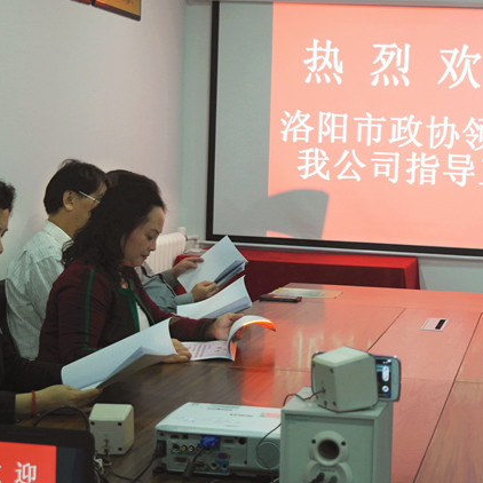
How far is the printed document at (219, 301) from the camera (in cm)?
388.0
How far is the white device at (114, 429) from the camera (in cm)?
235.4
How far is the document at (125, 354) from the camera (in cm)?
272.0
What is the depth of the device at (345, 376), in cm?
188.6
